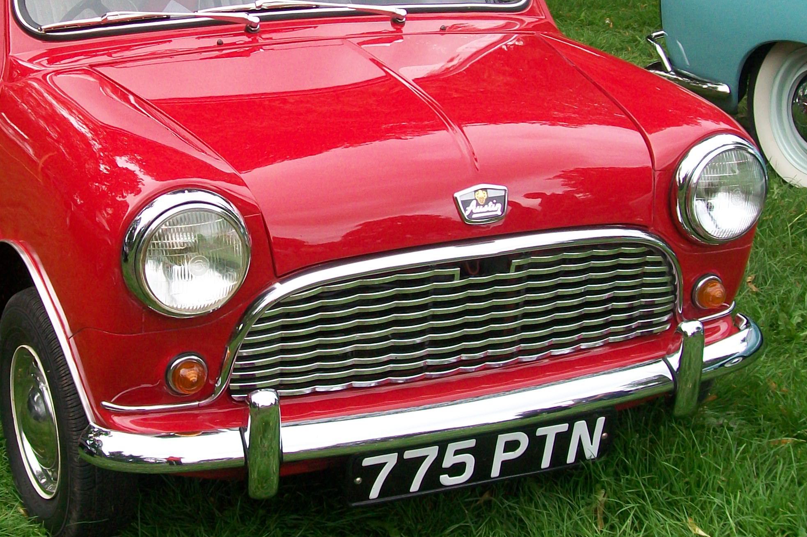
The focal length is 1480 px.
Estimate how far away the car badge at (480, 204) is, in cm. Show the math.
Edge pixels: (454, 199), (507, 199)
Actual span ~ 8.7 cm
Span in pixels = 507 - 454 = 53 px
Distance = focal length * actual span / span in pixels = 1480 * 8.7 / 53 = 242.9 cm
